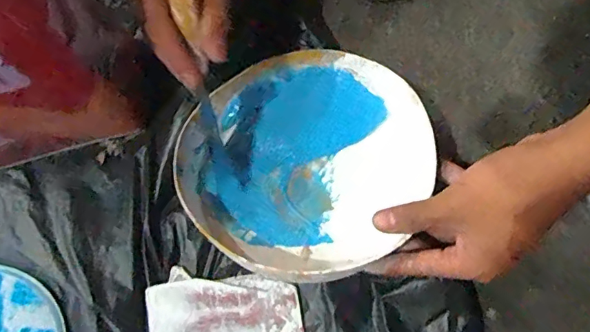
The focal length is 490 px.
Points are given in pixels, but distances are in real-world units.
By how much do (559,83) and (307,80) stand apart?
0.24 m

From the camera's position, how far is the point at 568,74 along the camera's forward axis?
0.47 m

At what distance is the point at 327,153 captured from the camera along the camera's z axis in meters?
0.43

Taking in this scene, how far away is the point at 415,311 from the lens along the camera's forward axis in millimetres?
412

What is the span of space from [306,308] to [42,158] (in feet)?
0.91

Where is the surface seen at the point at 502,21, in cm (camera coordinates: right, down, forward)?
(20.4, -14.3, 48.7)

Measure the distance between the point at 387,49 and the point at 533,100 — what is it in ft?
0.48

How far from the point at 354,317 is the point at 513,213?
0.18m

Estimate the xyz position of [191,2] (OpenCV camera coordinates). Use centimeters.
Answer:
(-7.1, -11.3, 34.0)

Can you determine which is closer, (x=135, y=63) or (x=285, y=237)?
(x=285, y=237)

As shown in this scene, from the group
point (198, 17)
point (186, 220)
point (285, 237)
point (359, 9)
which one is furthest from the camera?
point (359, 9)

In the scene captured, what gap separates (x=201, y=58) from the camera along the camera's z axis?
35.8 centimetres

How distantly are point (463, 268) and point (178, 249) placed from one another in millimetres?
240

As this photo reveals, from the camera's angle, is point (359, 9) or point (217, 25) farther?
point (359, 9)

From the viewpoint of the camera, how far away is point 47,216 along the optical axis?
1.450ft

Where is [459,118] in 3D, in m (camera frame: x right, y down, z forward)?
(0.156, -0.045, 0.471)

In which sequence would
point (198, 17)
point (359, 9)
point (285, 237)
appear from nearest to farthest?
point (198, 17)
point (285, 237)
point (359, 9)

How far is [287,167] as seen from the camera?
430 mm

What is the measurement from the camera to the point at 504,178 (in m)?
0.30

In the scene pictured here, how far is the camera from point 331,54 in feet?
1.44

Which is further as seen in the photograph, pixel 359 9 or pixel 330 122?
pixel 359 9

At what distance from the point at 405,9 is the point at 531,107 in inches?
6.05

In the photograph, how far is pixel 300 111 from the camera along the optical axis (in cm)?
44.6
